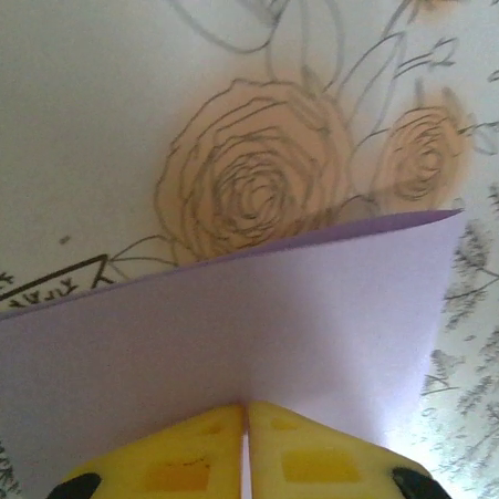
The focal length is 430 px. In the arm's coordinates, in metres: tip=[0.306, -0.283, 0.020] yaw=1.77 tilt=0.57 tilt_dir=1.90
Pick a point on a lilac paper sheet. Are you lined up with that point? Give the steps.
Lilac paper sheet: pixel (314, 323)
Going straight down, the gripper lands at: (242, 419)
Offset right in the image: about 0.016 m
Offset up in the image: about 0.020 m
Image right, in the arm's axes = (cos(yaw), sin(yaw)) = (cos(1.77), sin(1.77)) = (-0.198, 0.980)
Image up, in the arm's axes = (-sin(yaw), cos(yaw)) = (-0.980, -0.198)
Move = offset right * image right + offset up * image up = 0.016 * (-0.198, 0.980) + 0.020 * (-0.980, -0.198) = (-0.023, 0.012) m
Target = tip + move = (0.306, -0.283) + (-0.023, 0.012) = (0.283, -0.271) m
Distance to move = sqrt((-0.023)^2 + 0.012^2) = 0.026 m
Lined up (within 0.02 m)? 0.026 >= 0.02, so no
